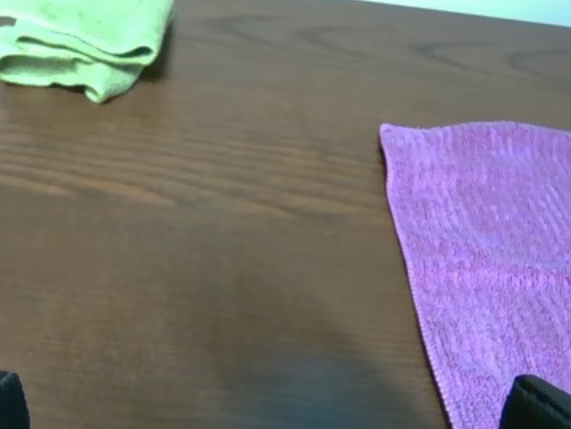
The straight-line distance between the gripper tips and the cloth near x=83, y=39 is 35 centimetres.
